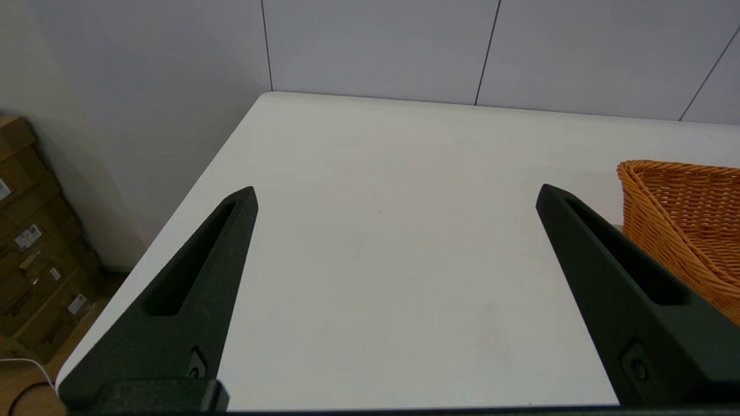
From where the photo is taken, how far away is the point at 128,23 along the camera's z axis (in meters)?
0.61

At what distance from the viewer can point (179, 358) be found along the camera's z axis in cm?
6.9

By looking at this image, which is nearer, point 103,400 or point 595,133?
point 103,400

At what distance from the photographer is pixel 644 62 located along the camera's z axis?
652 mm

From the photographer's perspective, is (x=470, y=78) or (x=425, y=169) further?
(x=470, y=78)

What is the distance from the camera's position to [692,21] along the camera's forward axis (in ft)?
1.99

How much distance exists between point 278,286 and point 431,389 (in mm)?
164

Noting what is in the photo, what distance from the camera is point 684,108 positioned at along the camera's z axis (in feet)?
2.32

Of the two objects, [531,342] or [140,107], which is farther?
[140,107]

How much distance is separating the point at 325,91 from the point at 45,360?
0.92 meters

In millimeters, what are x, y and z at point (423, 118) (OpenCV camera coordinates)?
(83, -165, 649)

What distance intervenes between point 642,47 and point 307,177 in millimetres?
615

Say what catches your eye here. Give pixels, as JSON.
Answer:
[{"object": "basket", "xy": [684, 222]}]

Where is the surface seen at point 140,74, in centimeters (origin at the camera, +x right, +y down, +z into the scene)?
(-42.6, -25.1, 67.0)

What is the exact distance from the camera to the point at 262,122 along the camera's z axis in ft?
1.94

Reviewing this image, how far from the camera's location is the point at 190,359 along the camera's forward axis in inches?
2.87

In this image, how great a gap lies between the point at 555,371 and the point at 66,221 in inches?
42.13

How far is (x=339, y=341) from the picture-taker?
1.029 feet
